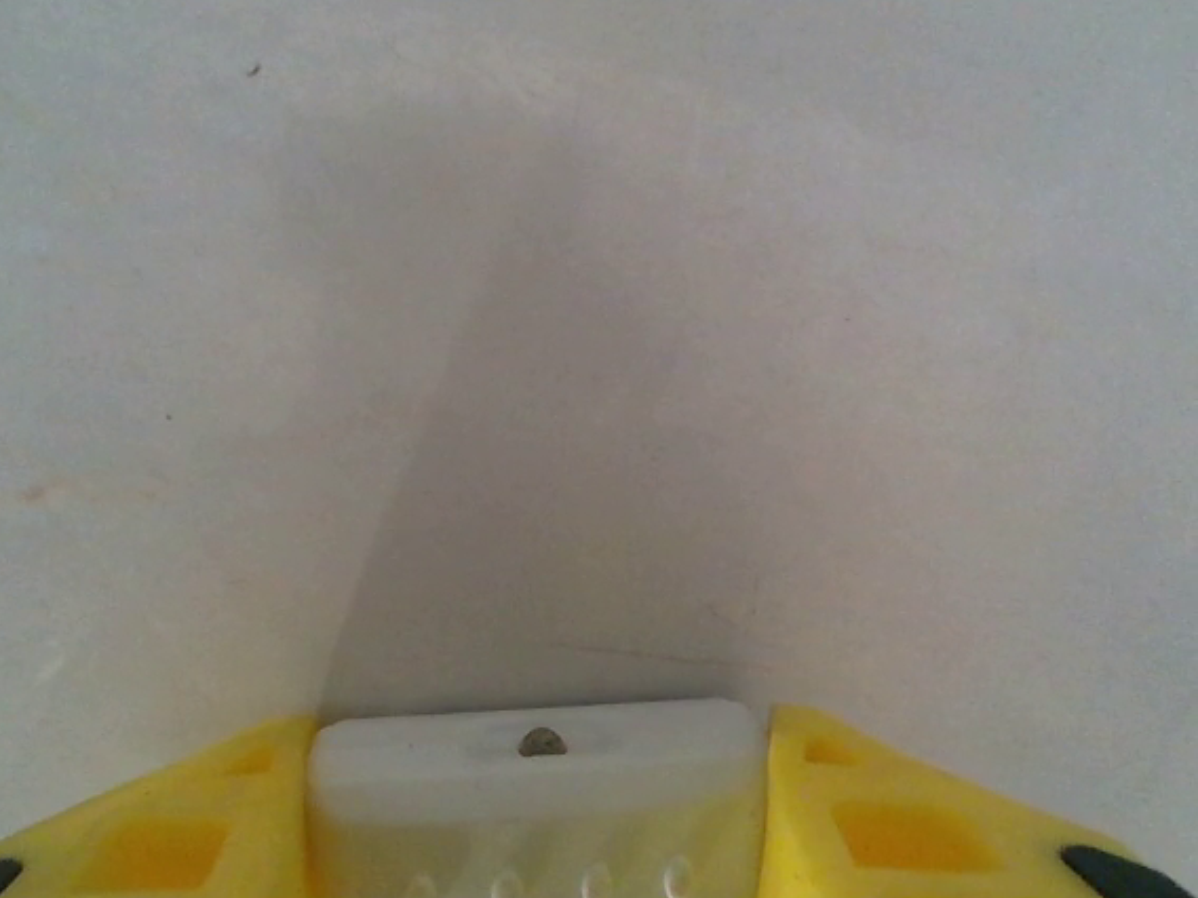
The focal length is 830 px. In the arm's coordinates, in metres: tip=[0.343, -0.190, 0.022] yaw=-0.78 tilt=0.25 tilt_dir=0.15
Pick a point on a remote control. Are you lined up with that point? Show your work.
Remote control: at (538, 814)
Where the gripper would land: (538, 764)
Error right in the picture ≈ -0.002 m
Error up in the picture ≈ 0.004 m
Picture right, in the arm's axes = (cos(yaw), sin(yaw)) = (cos(-0.78), sin(-0.78)) = (0.711, -0.703)
Picture up, in the arm's axes = (-sin(yaw), cos(yaw)) = (0.703, 0.711)
Move = error right × picture right + error up × picture up = -0.002 × (0.711, -0.703) + 0.004 × (0.703, 0.711) = (0.001, 0.004) m
Goal = tip + move = (0.343, -0.190) + (0.001, 0.004) = (0.344, -0.186) m
Distance to move = √(0.001² + 0.004²) = 0.004 m
Lined up (within 0.02 m)? 0.004 < 0.02, so yes
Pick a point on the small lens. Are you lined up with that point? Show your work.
Small lens: at (538, 743)
Where the gripper would land: (538, 764)
Error right in the picture ≈ -0.001 m
Error up in the picture ≈ 0.007 m
Picture right, in the arm's axes = (cos(yaw), sin(yaw)) = (cos(-0.78), sin(-0.78)) = (0.711, -0.703)
Picture up, in the arm's axes = (-sin(yaw), cos(yaw)) = (0.703, 0.711)
Move = error right × picture right + error up × picture up = -0.001 × (0.711, -0.703) + 0.007 × (0.703, 0.711) = (0.004, 0.006) m
Goal = tip + move = (0.343, -0.190) + (0.004, 0.006) = (0.347, -0.184) m
Distance to move = √(0.004² + 0.006²) = 0.007 m
Lined up (within 0.02 m)? 0.007 < 0.02, so yes
